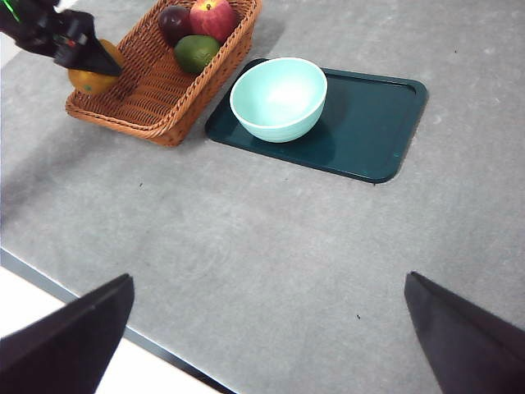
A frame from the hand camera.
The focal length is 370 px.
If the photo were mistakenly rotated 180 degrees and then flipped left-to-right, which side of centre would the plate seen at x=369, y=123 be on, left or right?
right
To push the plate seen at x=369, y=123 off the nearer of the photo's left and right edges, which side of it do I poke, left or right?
left
